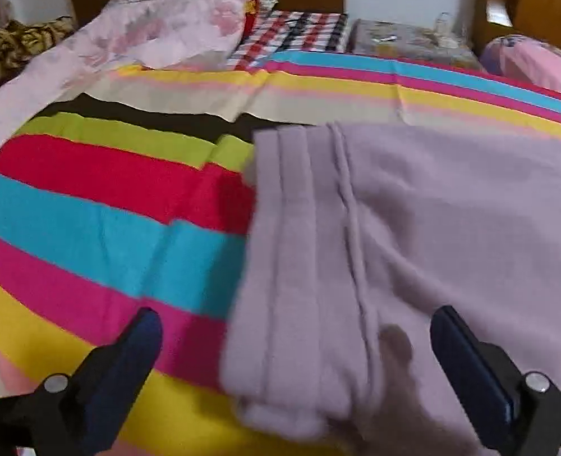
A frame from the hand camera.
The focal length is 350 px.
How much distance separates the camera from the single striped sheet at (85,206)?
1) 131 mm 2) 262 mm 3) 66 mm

2

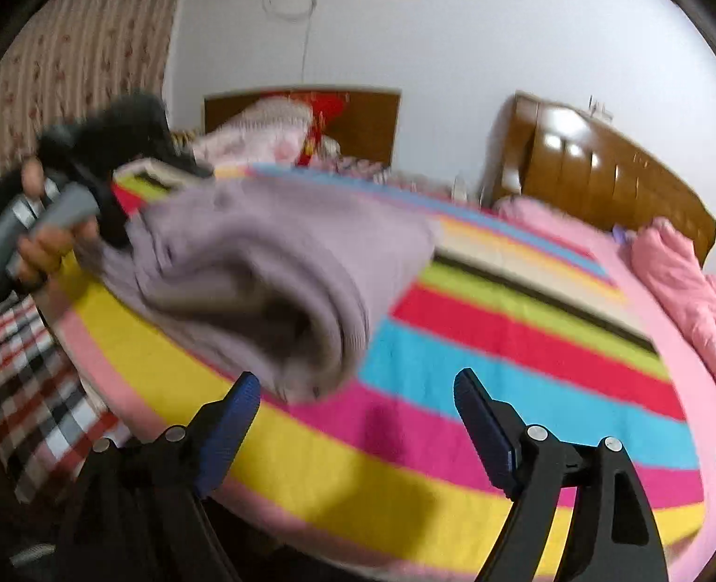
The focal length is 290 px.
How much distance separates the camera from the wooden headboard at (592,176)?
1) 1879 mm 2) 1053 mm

2

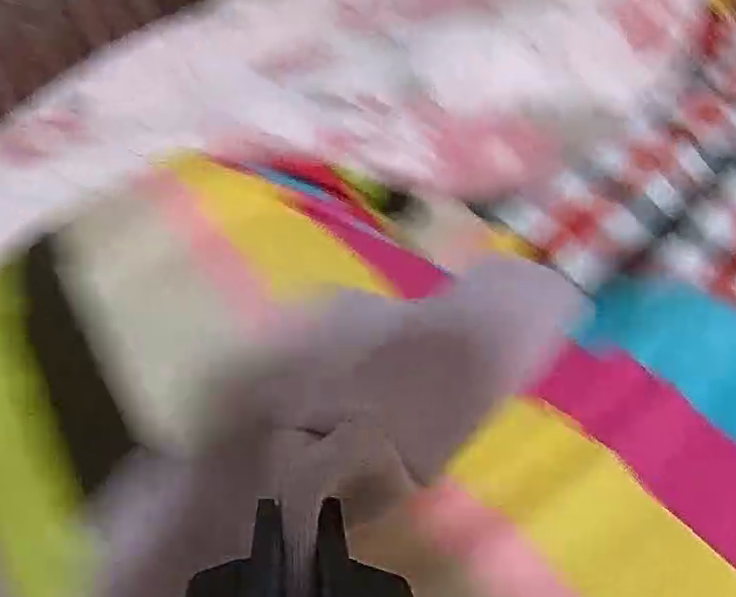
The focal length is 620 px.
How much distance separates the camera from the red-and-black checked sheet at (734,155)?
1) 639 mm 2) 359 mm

1

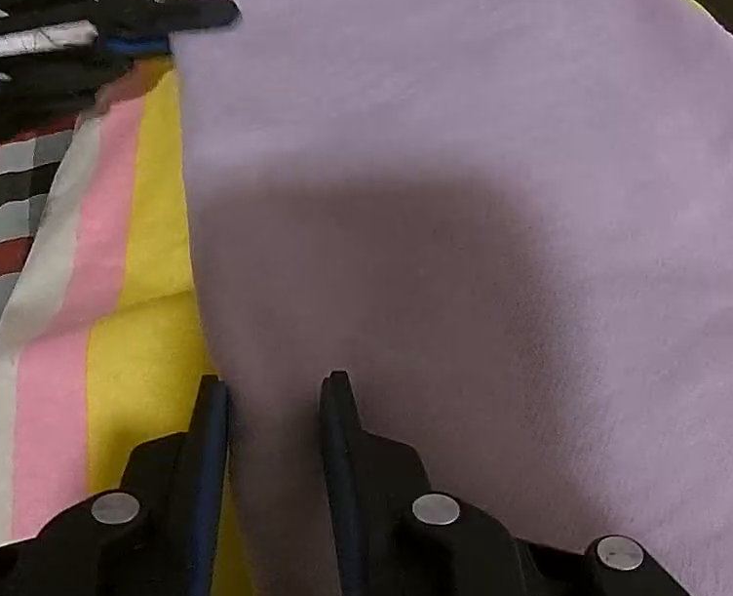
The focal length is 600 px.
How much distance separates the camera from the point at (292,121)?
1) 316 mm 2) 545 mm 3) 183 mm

3

